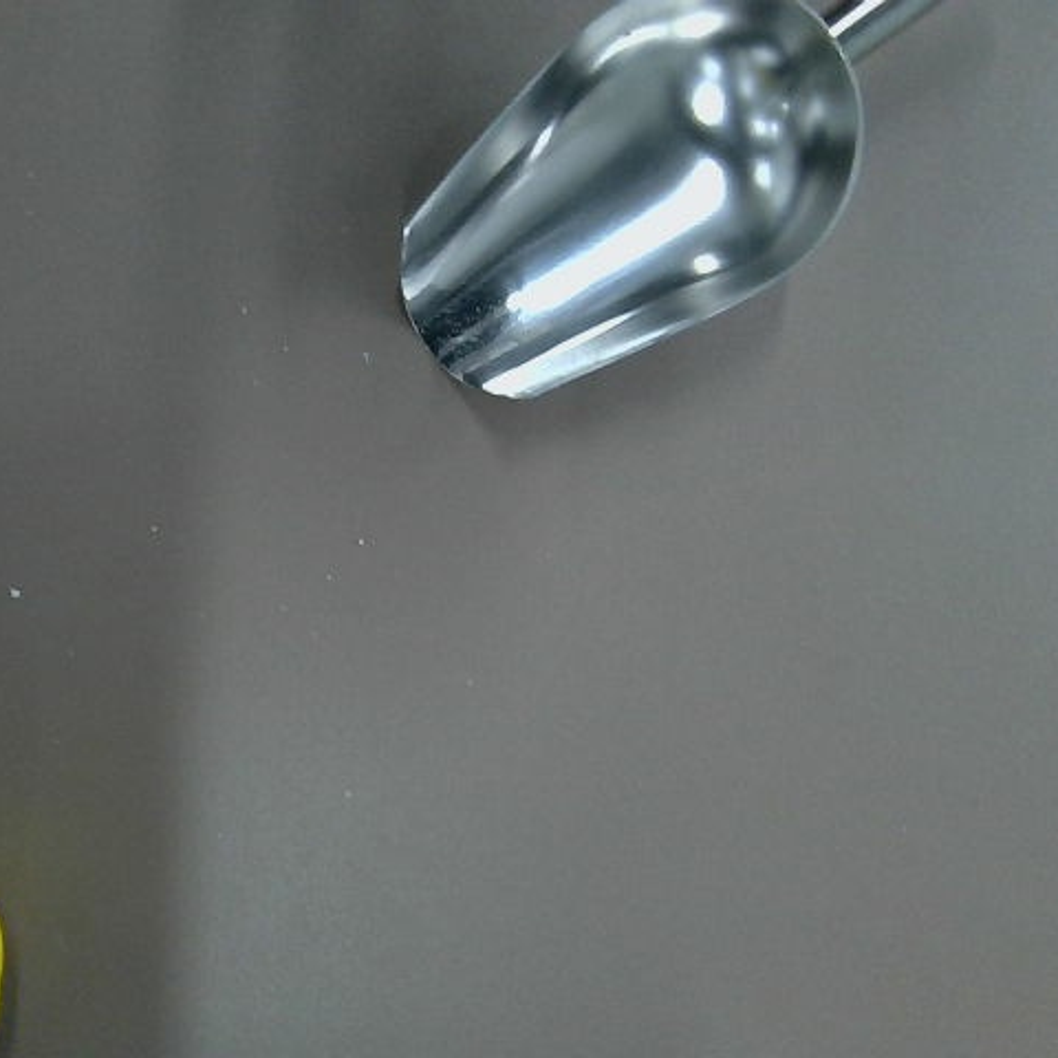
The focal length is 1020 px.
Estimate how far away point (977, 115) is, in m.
0.35
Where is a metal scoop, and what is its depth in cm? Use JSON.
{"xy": [642, 199], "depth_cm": 32.0}
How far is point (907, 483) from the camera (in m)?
0.35
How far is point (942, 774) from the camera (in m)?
0.36
